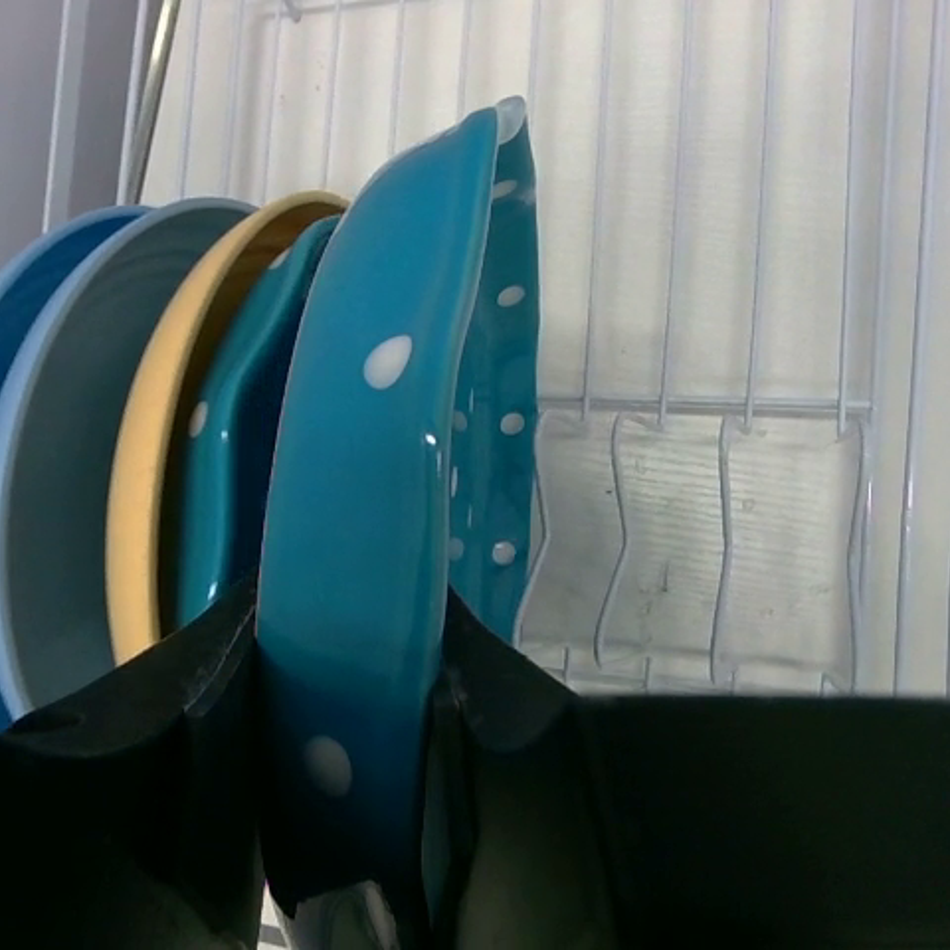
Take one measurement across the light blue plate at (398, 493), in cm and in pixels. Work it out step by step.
True span ≈ 10.7 cm
Edges: (377, 878), (417, 147)
Span in pixels = √((417 - 377)² + (878 - 147)²) = 732 px
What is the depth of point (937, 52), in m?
0.292
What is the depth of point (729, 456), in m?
0.310
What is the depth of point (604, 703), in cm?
3.5
